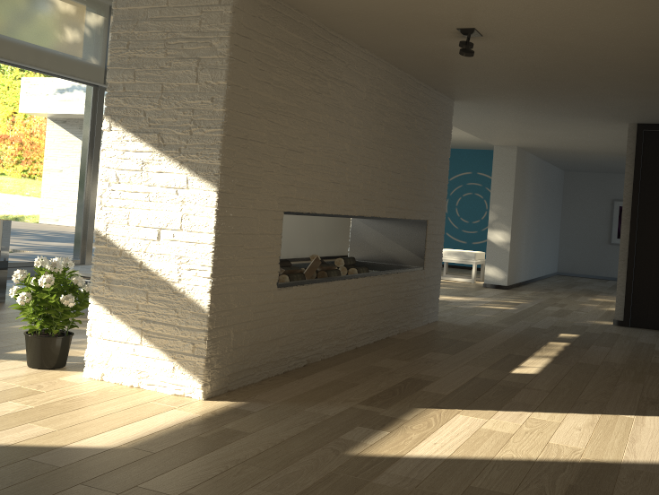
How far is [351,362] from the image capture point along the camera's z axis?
4.83 m

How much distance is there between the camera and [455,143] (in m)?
13.5

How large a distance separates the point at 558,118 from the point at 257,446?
220 inches

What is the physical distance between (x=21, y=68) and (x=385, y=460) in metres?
6.26

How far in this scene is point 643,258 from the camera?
757 centimetres

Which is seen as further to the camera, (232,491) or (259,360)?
(259,360)

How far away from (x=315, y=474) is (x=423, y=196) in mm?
3915

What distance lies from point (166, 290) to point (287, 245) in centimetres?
922

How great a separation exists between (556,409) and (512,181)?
23.2 feet

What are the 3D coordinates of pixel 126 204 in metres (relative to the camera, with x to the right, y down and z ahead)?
(-0.98, -0.21, 3.83)

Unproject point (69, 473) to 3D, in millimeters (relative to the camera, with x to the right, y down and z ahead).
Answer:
(-836, 726, 2615)

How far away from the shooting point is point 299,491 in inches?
102

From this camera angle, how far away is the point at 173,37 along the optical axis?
372 centimetres

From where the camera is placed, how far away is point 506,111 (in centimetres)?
741

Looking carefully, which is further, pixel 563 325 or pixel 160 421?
pixel 563 325

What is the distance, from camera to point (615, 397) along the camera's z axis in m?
4.39

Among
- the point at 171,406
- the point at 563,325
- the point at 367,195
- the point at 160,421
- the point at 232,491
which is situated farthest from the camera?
the point at 563,325

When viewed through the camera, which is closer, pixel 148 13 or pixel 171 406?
pixel 171 406

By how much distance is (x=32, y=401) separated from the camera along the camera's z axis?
345 cm

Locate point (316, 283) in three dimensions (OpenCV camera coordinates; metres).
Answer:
(-0.08, 0.21, 4.69)

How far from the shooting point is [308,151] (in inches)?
174

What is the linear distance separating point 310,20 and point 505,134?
18.3 feet

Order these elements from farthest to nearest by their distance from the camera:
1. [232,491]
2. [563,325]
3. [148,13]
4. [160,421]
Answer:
[563,325] → [148,13] → [160,421] → [232,491]
